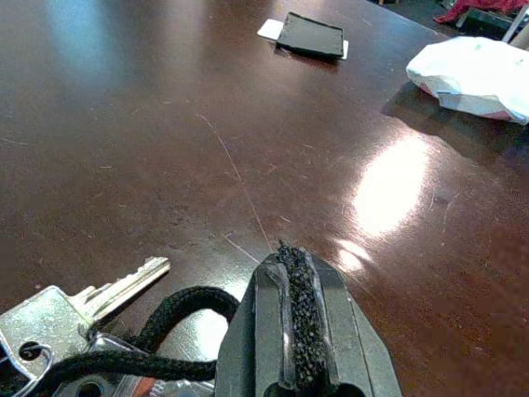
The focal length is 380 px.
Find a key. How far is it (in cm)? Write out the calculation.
Location: (53, 319)
Edges: (6, 351), (169, 262)
Size in pixels = sqrt((169 - 6)^2 + (351 - 262)^2) = 186 px
Actual size: about 6.4 cm
Distance = focal length * actual size / size in pixels = 380 * 6.4 / 186 = 13.1 cm
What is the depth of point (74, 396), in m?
0.112
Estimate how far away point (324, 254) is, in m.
0.183
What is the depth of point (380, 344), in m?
0.075
